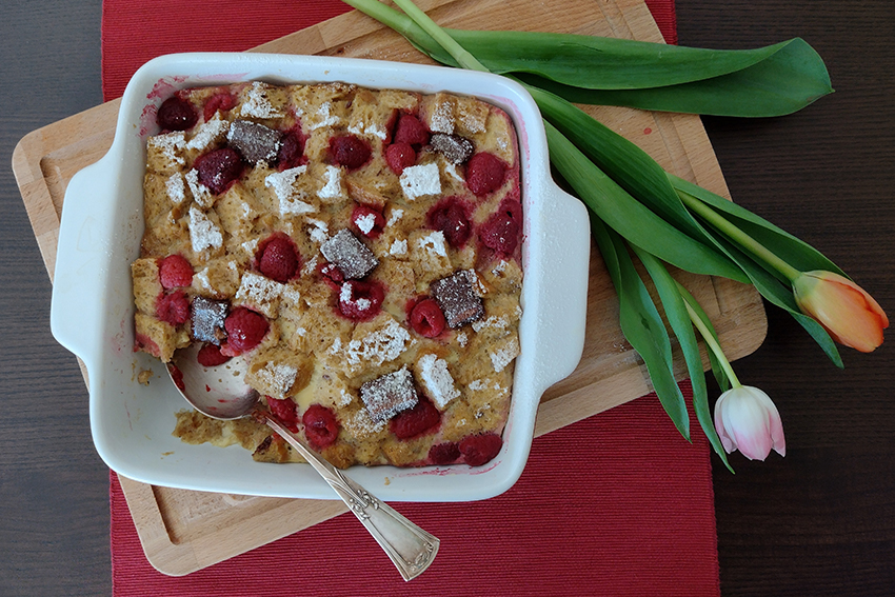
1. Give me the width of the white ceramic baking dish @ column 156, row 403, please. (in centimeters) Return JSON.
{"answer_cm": 28.6}
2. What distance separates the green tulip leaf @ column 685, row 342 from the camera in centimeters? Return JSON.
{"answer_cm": 42.0}
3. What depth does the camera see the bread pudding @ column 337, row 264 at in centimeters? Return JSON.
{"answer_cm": 40.2}
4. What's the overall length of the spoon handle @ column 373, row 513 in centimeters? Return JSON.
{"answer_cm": 11.5}
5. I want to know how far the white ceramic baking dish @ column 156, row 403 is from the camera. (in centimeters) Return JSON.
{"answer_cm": 41.7}
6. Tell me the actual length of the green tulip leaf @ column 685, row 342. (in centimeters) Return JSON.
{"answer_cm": 14.0}
